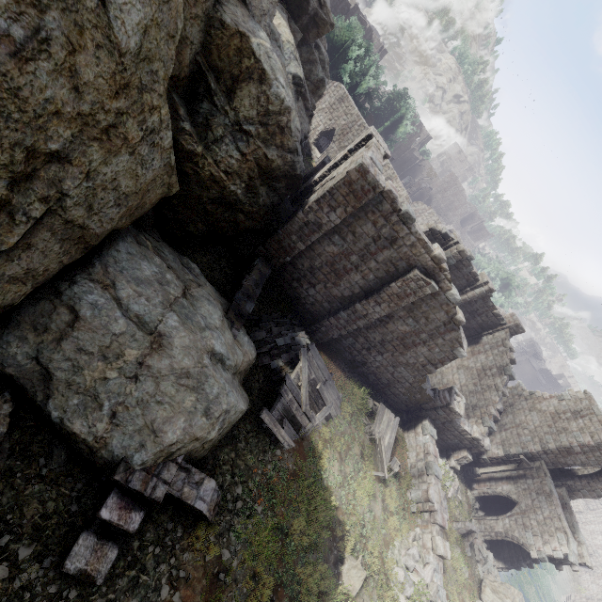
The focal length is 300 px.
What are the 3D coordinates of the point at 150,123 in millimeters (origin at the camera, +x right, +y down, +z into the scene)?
(-3605, -4234, 7188)

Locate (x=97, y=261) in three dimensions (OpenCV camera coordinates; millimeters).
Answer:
(-5360, -1052, 7922)

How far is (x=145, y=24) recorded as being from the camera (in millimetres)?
6008

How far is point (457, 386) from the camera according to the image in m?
24.2

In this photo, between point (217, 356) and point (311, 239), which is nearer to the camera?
point (217, 356)

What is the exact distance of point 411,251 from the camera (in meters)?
12.6

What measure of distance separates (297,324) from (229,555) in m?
9.47

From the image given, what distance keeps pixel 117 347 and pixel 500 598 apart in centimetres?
2294

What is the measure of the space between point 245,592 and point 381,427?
33.4 feet

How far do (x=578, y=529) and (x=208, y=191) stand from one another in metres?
30.8

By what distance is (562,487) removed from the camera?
2252 centimetres

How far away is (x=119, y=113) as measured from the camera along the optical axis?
21.2ft

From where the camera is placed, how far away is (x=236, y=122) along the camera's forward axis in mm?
9875

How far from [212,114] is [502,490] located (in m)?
29.3

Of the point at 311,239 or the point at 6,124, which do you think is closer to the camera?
the point at 6,124

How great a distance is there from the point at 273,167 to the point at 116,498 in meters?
10.6

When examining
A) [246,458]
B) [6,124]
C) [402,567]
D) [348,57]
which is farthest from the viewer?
[348,57]

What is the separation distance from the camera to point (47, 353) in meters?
6.74

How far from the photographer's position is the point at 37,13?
445cm

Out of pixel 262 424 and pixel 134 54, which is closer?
pixel 134 54

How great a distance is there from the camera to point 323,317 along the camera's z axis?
15.9 m

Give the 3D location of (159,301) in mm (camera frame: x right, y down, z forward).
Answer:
(-4005, 13, 8516)

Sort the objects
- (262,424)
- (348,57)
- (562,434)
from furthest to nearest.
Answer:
(348,57) → (562,434) → (262,424)
